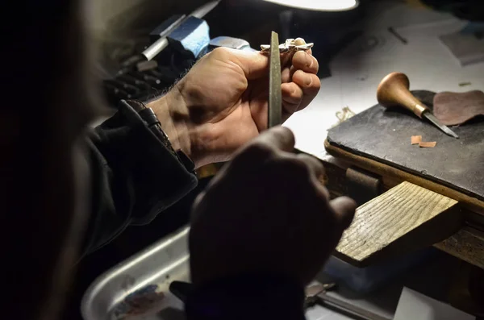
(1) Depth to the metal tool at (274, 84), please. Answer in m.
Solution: 0.711 meters
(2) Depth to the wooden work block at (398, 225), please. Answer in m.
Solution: 0.742 meters
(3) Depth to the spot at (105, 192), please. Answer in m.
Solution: 0.732 meters
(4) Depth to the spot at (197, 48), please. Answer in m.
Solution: 1.105 meters
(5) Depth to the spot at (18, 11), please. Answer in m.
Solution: 0.470 meters
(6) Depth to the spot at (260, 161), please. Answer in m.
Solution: 0.569 meters
